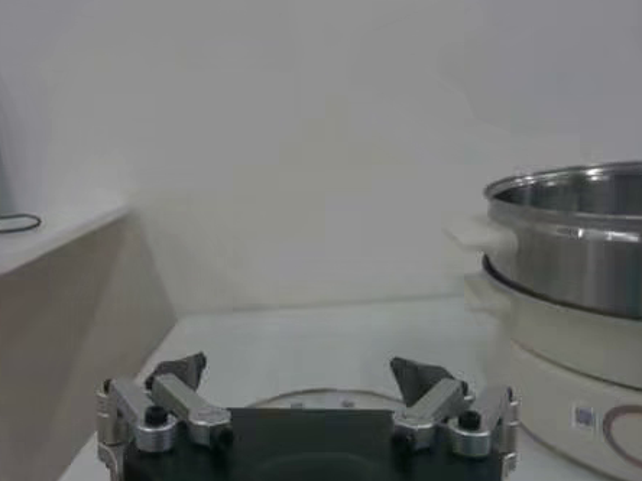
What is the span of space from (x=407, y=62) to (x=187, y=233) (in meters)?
0.43

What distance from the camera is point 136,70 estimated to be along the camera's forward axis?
2.364ft

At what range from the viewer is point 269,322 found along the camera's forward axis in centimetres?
74.1

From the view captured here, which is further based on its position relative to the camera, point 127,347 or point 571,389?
point 127,347

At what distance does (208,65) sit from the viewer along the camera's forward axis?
71.6cm

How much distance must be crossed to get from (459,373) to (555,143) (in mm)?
383

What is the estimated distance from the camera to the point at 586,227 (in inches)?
14.28

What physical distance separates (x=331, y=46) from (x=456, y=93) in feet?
0.64

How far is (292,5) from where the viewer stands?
2.269 ft

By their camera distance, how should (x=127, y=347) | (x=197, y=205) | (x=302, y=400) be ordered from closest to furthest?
(x=302, y=400)
(x=197, y=205)
(x=127, y=347)

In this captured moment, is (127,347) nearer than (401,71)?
No

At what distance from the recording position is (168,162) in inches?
29.73

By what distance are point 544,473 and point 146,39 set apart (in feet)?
2.43

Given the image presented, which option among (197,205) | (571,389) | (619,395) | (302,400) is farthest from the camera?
(197,205)

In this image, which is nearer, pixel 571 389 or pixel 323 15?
pixel 571 389

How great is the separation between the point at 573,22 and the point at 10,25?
83.7 cm

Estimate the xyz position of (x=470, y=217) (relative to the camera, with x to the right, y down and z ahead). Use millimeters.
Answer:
(147, -23, 486)

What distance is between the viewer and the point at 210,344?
2.277ft

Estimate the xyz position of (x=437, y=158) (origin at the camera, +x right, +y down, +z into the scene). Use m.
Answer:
(0.174, -0.124, 0.739)

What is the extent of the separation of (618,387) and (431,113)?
46.0 cm

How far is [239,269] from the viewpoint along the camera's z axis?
31.31 inches

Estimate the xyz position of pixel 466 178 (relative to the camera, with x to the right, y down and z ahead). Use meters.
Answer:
(0.219, -0.094, 0.745)

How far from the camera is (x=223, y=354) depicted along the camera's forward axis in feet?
2.16
